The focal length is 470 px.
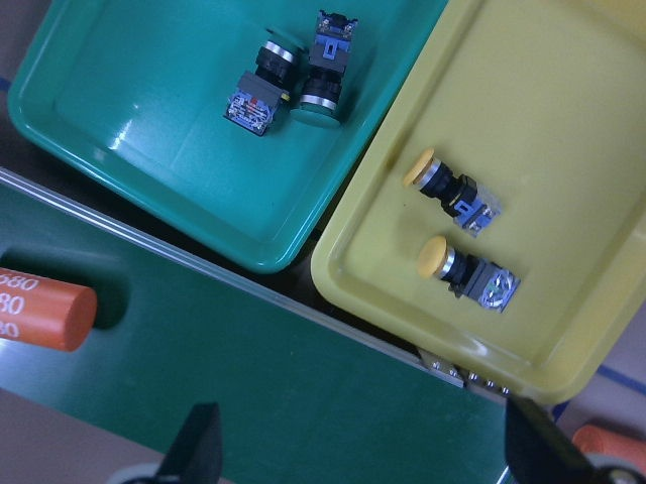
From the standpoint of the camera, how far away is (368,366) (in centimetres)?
35.4

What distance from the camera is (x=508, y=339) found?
427 millimetres

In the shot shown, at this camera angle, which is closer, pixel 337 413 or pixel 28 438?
pixel 337 413

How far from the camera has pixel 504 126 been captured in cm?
38.9

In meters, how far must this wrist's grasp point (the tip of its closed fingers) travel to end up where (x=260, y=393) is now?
0.21

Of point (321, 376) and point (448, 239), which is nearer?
point (321, 376)

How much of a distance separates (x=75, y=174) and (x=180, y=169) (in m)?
0.09

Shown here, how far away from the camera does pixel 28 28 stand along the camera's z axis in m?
0.37

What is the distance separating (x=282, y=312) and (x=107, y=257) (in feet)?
0.43

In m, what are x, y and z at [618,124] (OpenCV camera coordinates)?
(0.244, -0.098, 0.390)

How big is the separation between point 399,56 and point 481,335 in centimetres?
25.1

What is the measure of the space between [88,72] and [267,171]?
0.535ft

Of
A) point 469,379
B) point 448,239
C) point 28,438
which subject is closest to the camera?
point 469,379

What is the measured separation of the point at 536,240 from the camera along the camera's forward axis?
1.341 feet

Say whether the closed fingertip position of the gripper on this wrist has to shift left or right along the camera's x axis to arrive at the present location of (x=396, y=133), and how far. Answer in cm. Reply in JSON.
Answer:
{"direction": "right", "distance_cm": 4.3}

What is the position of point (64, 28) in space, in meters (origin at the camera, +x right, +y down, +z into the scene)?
(-0.198, -0.162, 0.354)

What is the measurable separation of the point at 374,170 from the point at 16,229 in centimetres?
26.4

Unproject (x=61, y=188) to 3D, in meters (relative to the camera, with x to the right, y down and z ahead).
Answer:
(-0.223, -0.046, 0.396)

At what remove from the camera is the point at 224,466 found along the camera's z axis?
367mm

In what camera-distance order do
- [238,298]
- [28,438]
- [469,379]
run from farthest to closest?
[28,438] → [469,379] → [238,298]

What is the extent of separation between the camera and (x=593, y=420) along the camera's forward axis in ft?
1.46

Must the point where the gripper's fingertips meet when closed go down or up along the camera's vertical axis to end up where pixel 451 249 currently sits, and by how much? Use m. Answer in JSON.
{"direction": "up", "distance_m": 0.051}

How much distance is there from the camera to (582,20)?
1.222 ft

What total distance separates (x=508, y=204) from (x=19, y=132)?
1.312 ft

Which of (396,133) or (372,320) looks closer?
(396,133)

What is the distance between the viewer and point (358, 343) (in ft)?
1.15

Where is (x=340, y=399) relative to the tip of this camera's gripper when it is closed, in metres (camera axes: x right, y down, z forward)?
(0.000, 0.063, 0.198)
